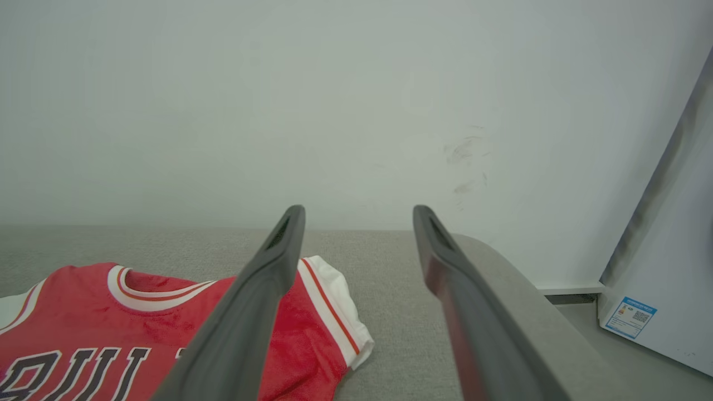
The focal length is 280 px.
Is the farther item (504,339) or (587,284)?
(587,284)

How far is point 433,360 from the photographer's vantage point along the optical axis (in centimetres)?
24.5

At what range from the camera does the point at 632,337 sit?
2.226ft

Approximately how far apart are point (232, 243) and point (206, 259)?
0.049 metres

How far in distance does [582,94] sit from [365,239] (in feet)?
1.908

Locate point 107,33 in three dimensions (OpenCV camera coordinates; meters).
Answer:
(-0.440, -0.292, 0.456)

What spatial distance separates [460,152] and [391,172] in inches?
6.28

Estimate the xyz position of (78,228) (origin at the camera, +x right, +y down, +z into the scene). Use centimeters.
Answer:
(-43.6, 4.8, 40.8)

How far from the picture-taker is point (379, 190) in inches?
24.20

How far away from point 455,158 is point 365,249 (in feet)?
1.090

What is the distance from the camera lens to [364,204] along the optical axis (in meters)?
0.624

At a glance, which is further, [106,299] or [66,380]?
[106,299]

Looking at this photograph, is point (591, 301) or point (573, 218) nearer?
point (573, 218)

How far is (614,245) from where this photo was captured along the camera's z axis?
0.754m

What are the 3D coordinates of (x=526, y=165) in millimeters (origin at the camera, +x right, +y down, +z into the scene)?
(401, -77, 629)

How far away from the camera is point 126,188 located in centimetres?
56.1

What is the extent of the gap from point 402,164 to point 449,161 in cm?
10.8

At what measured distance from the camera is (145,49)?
0.471m

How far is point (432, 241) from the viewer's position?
0.086 m

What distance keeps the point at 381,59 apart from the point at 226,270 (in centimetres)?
44.9

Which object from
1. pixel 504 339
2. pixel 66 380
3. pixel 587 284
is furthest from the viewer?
pixel 587 284

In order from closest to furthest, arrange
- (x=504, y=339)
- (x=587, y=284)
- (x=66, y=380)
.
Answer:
(x=504, y=339)
(x=66, y=380)
(x=587, y=284)

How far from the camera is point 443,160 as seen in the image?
0.603 meters
